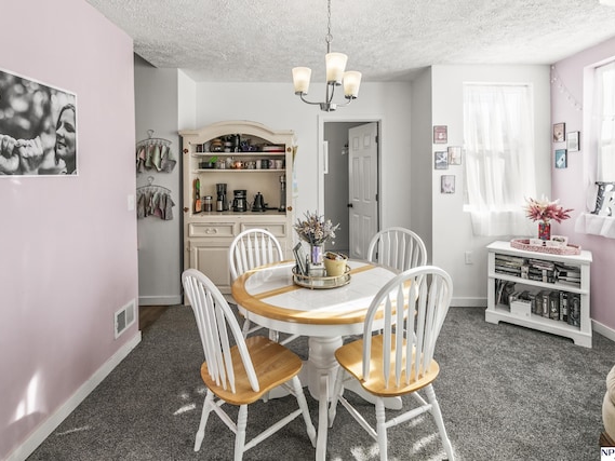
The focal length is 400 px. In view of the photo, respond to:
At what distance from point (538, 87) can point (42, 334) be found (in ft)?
14.9

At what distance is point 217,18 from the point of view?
2.78 m

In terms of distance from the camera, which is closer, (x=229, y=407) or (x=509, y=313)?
(x=229, y=407)

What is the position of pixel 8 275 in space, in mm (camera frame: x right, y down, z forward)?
(-1351, 205, 1795)

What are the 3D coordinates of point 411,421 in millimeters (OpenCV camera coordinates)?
(559, 1030, 2143)

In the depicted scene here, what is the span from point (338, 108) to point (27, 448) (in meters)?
4.08

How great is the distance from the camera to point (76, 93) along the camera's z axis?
2322mm

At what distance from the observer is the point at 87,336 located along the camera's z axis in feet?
8.03

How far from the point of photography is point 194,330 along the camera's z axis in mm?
3456

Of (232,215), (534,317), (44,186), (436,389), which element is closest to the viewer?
(44,186)

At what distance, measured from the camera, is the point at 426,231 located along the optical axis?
4.31 meters

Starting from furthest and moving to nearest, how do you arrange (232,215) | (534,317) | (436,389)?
(232,215)
(534,317)
(436,389)

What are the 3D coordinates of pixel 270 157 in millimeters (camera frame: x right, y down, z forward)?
(-412, -824, 4464)

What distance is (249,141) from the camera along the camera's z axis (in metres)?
4.40

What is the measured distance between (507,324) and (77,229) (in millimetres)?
3485

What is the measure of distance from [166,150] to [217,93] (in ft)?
3.18

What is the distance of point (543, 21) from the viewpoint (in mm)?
2842

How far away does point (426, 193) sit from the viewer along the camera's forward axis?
425cm

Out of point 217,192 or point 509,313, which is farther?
point 217,192

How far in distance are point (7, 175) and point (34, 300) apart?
0.62 meters

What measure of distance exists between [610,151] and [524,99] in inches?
39.2

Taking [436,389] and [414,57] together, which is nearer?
[436,389]

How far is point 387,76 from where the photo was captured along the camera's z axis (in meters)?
4.34
